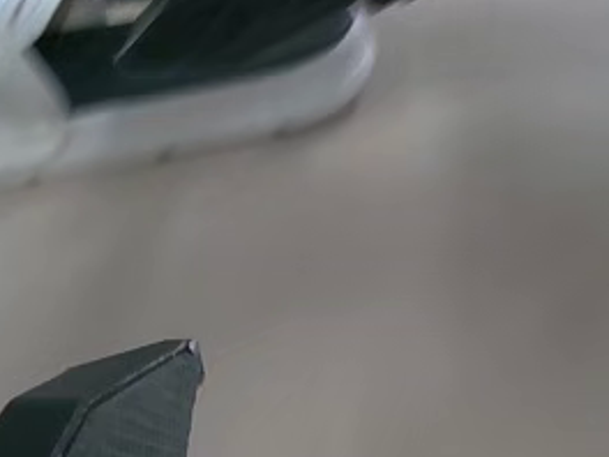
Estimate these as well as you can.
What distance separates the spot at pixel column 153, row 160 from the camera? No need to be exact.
0.37 m.
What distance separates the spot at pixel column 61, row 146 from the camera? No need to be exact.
0.35 m.
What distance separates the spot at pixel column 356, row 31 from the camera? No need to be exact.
0.37 m.
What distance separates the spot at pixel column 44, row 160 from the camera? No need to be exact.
0.35 m.
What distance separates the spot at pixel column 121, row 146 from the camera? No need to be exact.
0.35 m.
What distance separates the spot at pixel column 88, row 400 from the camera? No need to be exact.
0.08 m.
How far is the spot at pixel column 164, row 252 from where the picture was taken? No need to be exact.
0.32 m.
